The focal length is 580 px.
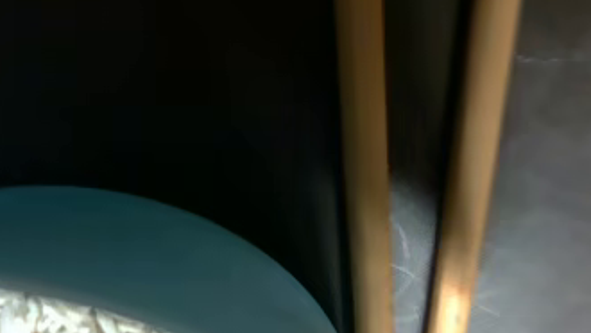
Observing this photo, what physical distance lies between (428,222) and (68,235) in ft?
0.191

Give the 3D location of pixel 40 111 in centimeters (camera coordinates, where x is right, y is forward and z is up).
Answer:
(-3.9, 9.9, 0.8)

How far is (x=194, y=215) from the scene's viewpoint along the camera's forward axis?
0.341ft

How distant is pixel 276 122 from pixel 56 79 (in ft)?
0.111

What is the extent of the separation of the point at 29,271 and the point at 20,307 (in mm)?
39

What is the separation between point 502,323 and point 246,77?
6.9 centimetres

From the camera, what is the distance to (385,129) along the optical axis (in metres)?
0.094

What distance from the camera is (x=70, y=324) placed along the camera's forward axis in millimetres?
104

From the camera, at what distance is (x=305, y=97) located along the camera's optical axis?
0.096 meters

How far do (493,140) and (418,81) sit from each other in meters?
0.016

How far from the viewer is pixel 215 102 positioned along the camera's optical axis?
0.318 feet

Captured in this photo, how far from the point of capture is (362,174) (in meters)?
0.096

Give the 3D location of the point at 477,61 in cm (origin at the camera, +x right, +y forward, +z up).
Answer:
(2.9, 9.0, 1.7)

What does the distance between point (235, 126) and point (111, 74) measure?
0.020 meters

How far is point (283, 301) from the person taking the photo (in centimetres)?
8.8

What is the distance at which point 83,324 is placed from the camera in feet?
0.342

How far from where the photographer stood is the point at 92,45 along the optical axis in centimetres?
9.4

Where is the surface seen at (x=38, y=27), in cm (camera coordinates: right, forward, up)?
(-3.7, 9.4, 2.0)
